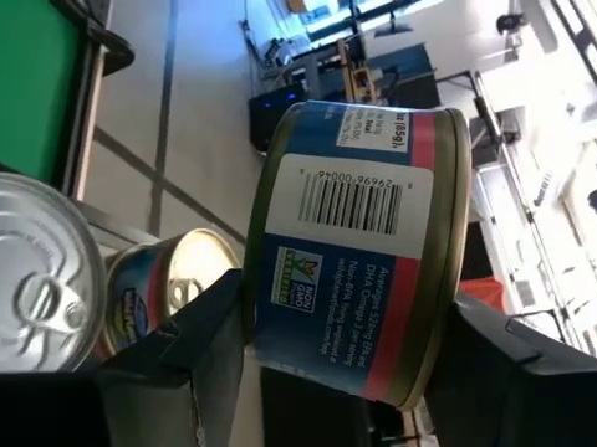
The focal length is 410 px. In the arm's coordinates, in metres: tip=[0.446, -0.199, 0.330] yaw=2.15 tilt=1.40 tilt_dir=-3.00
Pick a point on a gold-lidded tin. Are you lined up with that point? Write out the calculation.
Gold-lidded tin: pixel (162, 273)
Spot straight below the gripper: (11, 356)
Error right in the picture: about 0.044 m
Error up in the picture: about 0.060 m
Picture right, in the arm's axes = (cos(yaw), sin(yaw)) = (cos(2.15), sin(2.15)) = (-0.547, 0.837)
Picture up, in the arm's axes = (-sin(yaw), cos(yaw)) = (-0.837, -0.547)
Move = error right * picture right + error up * picture up = 0.044 * (-0.547, 0.837) + 0.060 * (-0.837, -0.547) = (-0.074, 0.004) m
Target = tip + move = (0.446, -0.199) + (-0.074, 0.004) = (0.372, -0.195) m
Distance to move = sqrt((-0.074)^2 + 0.004^2) = 0.074 m
Lined up (within 0.02 m)? 0.074 >= 0.02, so no
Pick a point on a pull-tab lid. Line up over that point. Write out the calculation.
Pull-tab lid: pixel (1, 271)
Spot straight below the gripper: (11, 356)
Error right in the picture: about -0.019 m
Error up in the picture: about 0.024 m
Picture right, in the arm's axes = (cos(yaw), sin(yaw)) = (cos(2.15), sin(2.15)) = (-0.547, 0.837)
Picture up, in the arm's axes = (-sin(yaw), cos(yaw)) = (-0.837, -0.547)
Move = error right * picture right + error up * picture up = -0.019 * (-0.547, 0.837) + 0.024 * (-0.837, -0.547) = (-0.010, -0.029) m
Target = tip + move = (0.446, -0.199) + (-0.010, -0.029) = (0.436, -0.228) m
Distance to move = sqrt((-0.010)^2 + (-0.029)^2) = 0.031 m
Lined up before moving (within 0.02 m)? 0.031 >= 0.02, so no
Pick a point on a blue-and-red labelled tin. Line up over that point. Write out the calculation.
Blue-and-red labelled tin: pixel (358, 225)
Spot straight below the gripper: (11, 356)
Error right in the picture: about -0.025 m, ignoring height (the point only appears right of the landing spot because of the viewpoint)
Error up in the picture: about -0.002 m
Picture right, in the arm's axes = (cos(yaw), sin(yaw)) = (cos(2.15), sin(2.15)) = (-0.547, 0.837)
Picture up, in the arm's axes = (-sin(yaw), cos(yaw)) = (-0.837, -0.547)
Move = error right * picture right + error up * picture up = -0.025 * (-0.547, 0.837) + (-0.002) * (-0.837, -0.547) = (0.015, -0.020) m
Target = tip + move = (0.446, -0.199) + (0.015, -0.020) = (0.461, -0.219) m
Distance to move = sqrt(0.015^2 + (-0.020)^2) = 0.025 m
Lined up before moving (within 0.02 m)? 0.025 >= 0.02, so no
